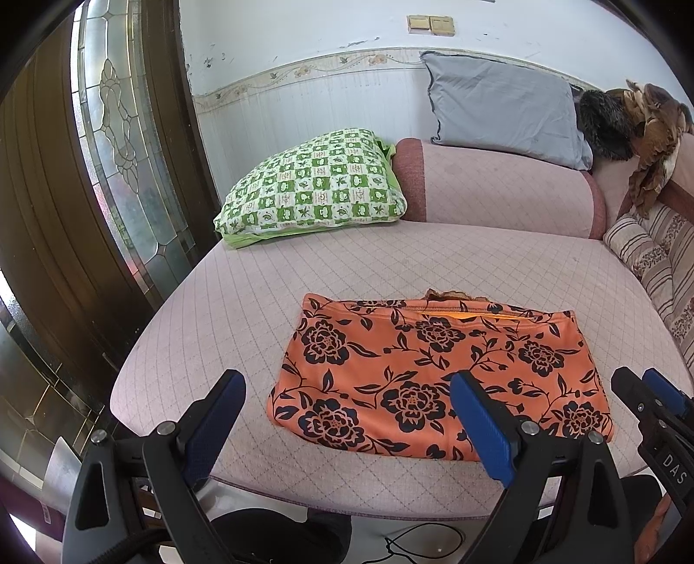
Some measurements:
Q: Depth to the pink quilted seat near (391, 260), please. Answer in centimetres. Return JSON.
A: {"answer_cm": 57.4}
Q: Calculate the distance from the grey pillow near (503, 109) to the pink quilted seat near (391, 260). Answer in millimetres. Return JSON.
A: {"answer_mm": 682}
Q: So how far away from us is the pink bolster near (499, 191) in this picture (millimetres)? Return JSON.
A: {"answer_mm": 647}
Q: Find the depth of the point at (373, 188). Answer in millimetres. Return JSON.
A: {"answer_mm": 624}
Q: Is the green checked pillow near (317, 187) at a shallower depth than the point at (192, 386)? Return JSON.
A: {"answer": false}
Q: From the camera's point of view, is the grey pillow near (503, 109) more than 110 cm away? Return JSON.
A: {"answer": false}
